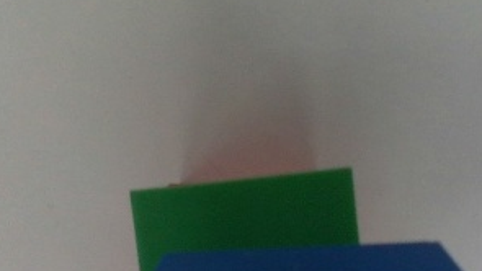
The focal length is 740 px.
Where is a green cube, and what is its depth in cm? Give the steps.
Pixel: (276, 211)
Edges: (135, 237), (354, 208)
Apparent size = √((354 - 135)² + (237 - 208)²) = 221 px
True size ≈ 5.3 cm
Distance from the camera = focal length × true size / apparent size = 740 × 5.3 / 221 = 17.7 cm
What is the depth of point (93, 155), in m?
0.257
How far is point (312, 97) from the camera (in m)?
0.257
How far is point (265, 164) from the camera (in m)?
0.258
